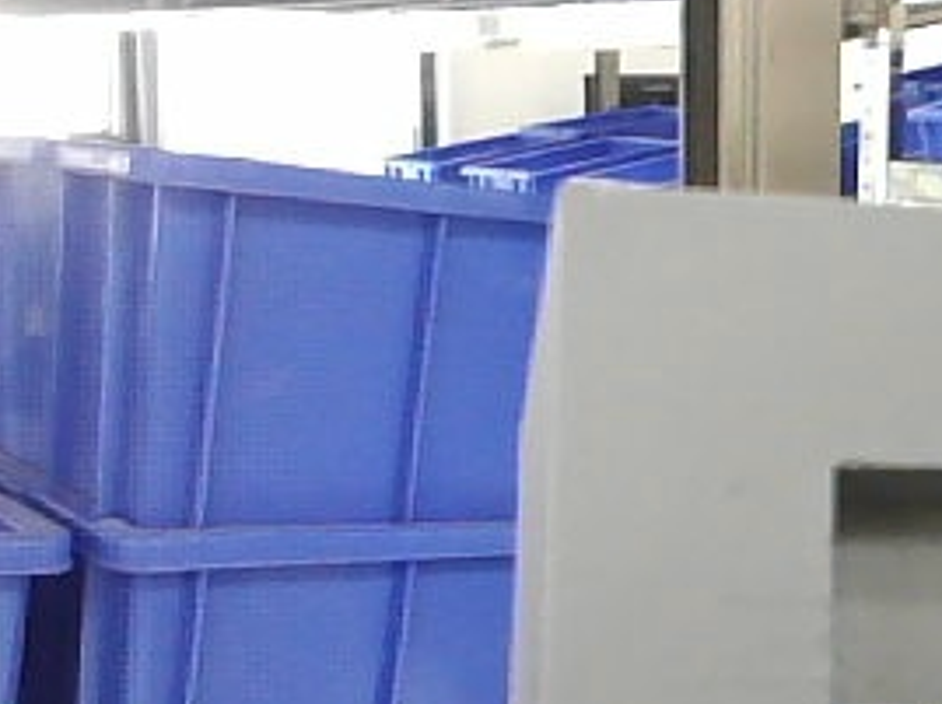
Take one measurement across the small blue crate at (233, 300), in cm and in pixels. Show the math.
True size ≈ 15.7 cm
Endpoints: (209, 522), (249, 163)
Size in the image = √((249 - 209)² + (522 - 163)²) = 361 px
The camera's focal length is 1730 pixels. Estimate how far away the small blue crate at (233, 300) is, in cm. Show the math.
Distance = focal length × true size / size in the image = 1730 × 15.7 / 361 = 75.2 cm
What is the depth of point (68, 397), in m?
0.805
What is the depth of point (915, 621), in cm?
13.4
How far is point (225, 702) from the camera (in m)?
0.772
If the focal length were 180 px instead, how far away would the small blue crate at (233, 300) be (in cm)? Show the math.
Distance = focal length × true size / size in the image = 180 × 15.7 / 361 = 7.8 cm
